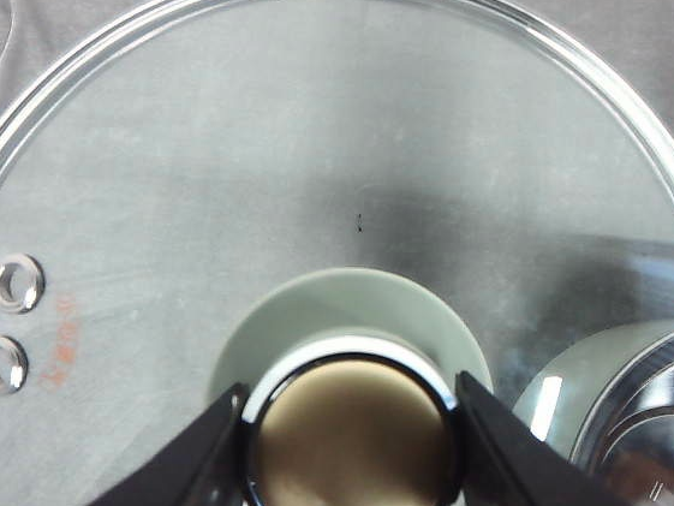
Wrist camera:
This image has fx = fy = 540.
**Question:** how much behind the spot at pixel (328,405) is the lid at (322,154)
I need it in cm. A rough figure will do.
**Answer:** 37

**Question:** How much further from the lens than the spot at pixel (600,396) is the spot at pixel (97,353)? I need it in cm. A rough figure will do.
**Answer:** 14

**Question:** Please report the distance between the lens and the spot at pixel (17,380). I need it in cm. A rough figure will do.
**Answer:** 43

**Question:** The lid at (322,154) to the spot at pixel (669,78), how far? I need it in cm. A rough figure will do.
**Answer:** 32

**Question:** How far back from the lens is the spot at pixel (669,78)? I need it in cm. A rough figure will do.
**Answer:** 48

